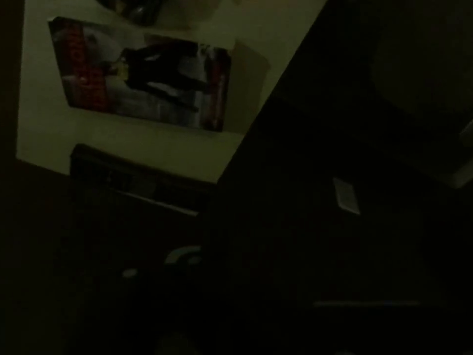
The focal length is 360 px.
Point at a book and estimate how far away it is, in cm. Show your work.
Pixel: (138, 75)
Edge pixels: (57, 60), (226, 91)
Size in pixels = sqrt((226 - 57)^2 + (91 - 60)^2) = 172 px
True size ≈ 17.2 cm
Distance = focal length * true size / size in pixels = 360 * 17.2 / 172 = 36.0 cm
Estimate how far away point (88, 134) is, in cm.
46.8
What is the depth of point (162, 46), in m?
0.354
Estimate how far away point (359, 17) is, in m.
0.447
